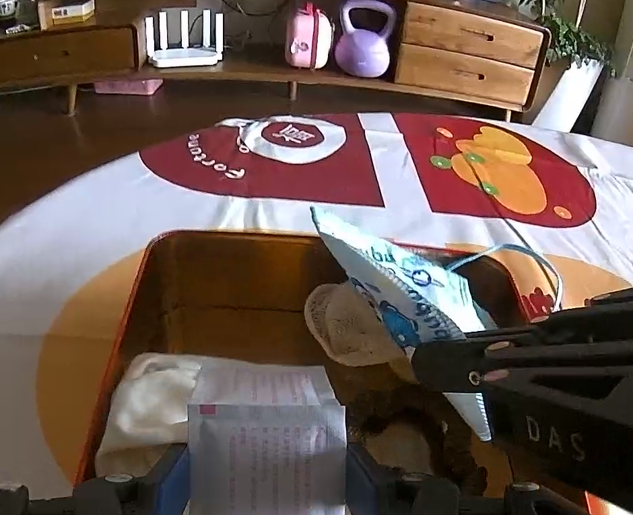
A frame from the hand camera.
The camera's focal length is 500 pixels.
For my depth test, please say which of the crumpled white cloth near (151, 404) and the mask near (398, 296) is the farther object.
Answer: That's the mask.
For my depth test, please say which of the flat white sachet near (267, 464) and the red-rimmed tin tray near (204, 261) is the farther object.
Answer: That's the red-rimmed tin tray.
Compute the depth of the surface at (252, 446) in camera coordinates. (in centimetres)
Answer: Roughly 14.0 cm from the viewpoint.
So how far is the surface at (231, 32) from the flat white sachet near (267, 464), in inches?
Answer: About 72.4 in.
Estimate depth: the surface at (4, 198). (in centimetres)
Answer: It's roughly 120.7 cm from the lens.
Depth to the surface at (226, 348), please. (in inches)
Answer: Approximately 10.3 in.
